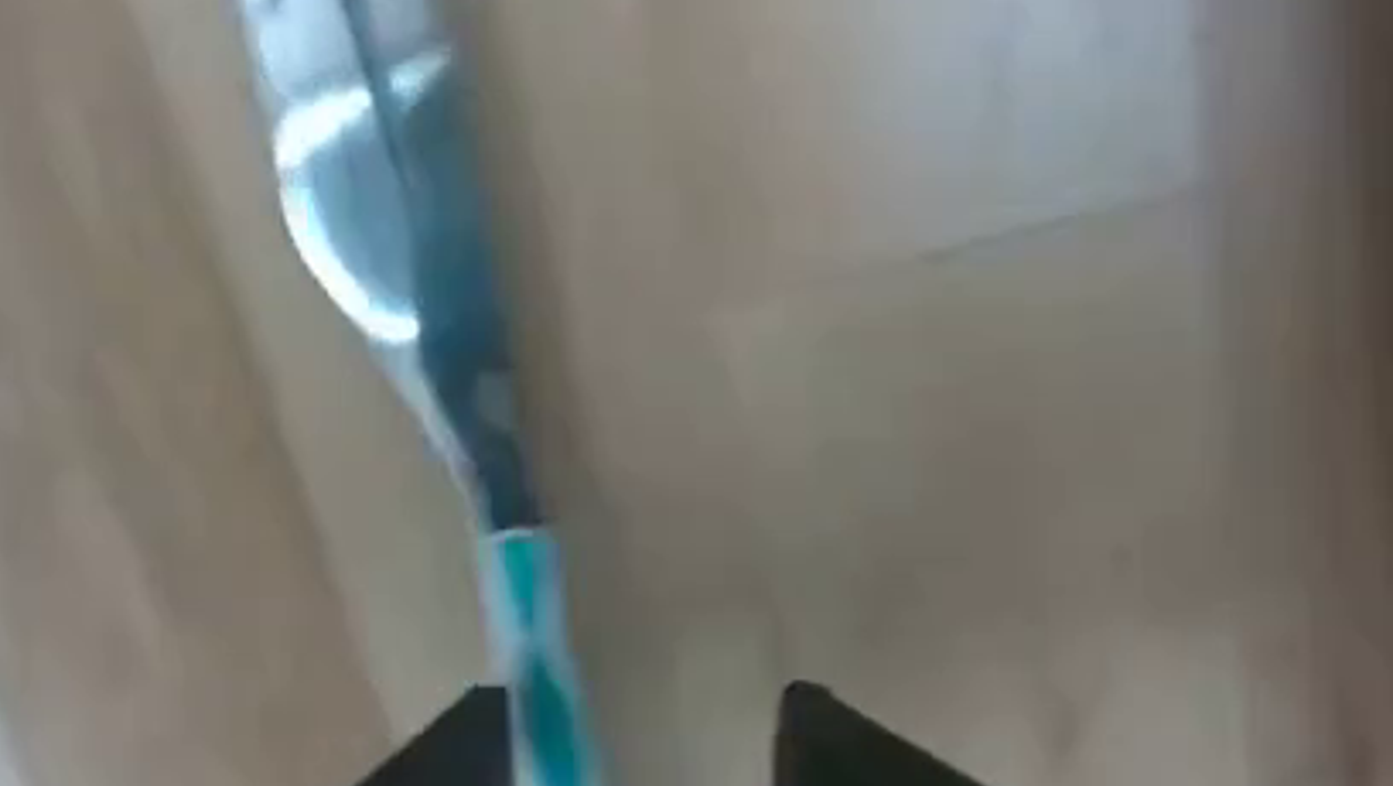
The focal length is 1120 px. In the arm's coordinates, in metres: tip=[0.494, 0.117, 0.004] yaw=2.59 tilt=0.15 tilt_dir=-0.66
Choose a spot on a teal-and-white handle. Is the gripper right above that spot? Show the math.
Teal-and-white handle: pixel (541, 685)
Where the gripper would land: (648, 681)
Error right in the image ~ -0.012 m
Error up in the image ~ 0.000 m
Image right, in the arm's axes = (cos(yaw), sin(yaw)) = (cos(2.59), sin(2.59)) = (-0.852, 0.524)
Image up, in the arm's axes = (-sin(yaw), cos(yaw)) = (-0.524, -0.852)
Move = error right * image right + error up * image up = -0.012 * (-0.852, 0.524) + 0.000 * (-0.524, -0.852) = (0.010, -0.006) m
New position = tip + move = (0.494, 0.117) + (0.010, -0.006) = (0.504, 0.111) m
Length of the move = sqrt(0.010**2 + (-0.006)**2) = 0.012 m
Lined up (within 0.02 m)? 0.012 < 0.02, so yes
